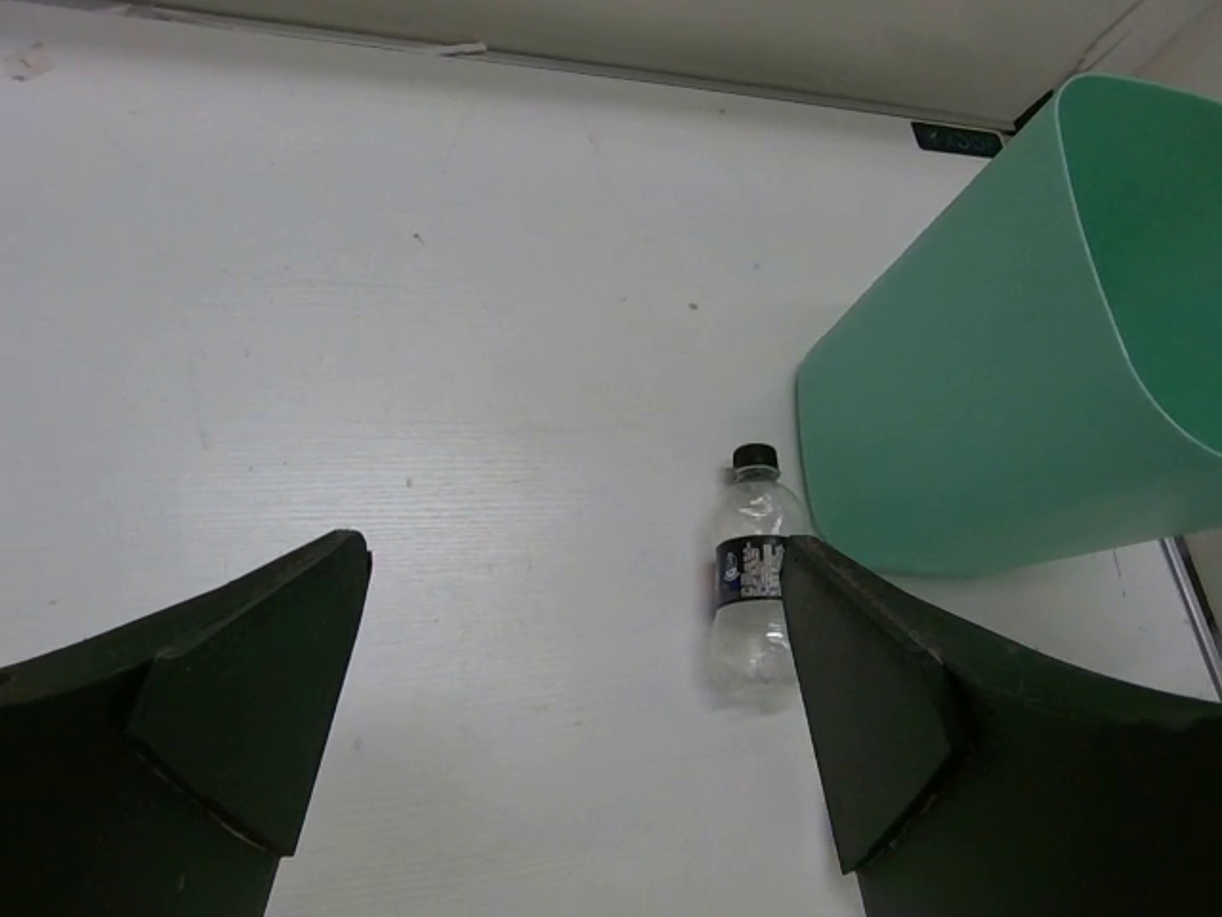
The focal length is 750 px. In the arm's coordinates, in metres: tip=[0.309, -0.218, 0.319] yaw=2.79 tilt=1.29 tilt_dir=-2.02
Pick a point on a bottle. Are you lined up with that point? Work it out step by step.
Bottle: pixel (753, 673)
Spot straight below the gripper: (410, 693)
Offset right in the picture ~ 0.189 m
Offset up in the picture ~ 0.013 m
Picture right, in the arm's axes = (cos(yaw), sin(yaw)) = (cos(2.79), sin(2.79)) = (-0.939, 0.344)
Picture up, in the arm's axes = (-sin(yaw), cos(yaw)) = (-0.344, -0.939)
Move = offset right * picture right + offset up * picture up = 0.189 * (-0.939, 0.344) + 0.013 * (-0.344, -0.939) = (-0.182, 0.053) m
Target = tip + move = (0.309, -0.218) + (-0.182, 0.053) = (0.127, -0.165) m
Distance to move = sqrt((-0.182)**2 + 0.053**2) = 0.190 m
Lined up (within 0.02 m)? 0.190 >= 0.02, so no
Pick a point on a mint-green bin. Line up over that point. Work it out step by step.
Mint-green bin: pixel (1012, 405)
Spot straight below the gripper: (410, 693)
Offset right in the picture ~ 0.246 m
Offset up in the picture ~ 0.120 m
Picture right, in the arm's axes = (cos(yaw), sin(yaw)) = (cos(2.79), sin(2.79)) = (-0.939, 0.344)
Picture up, in the arm's axes = (-sin(yaw), cos(yaw)) = (-0.344, -0.939)
Move = offset right * picture right + offset up * picture up = 0.246 * (-0.939, 0.344) + 0.120 * (-0.344, -0.939) = (-0.272, -0.028) m
Target = tip + move = (0.309, -0.218) + (-0.272, -0.028) = (0.037, -0.246) m
Distance to move = sqrt((-0.272)**2 + (-0.028)**2) = 0.273 m
Lined up before the move (within 0.02 m)? 0.273 >= 0.02, so no
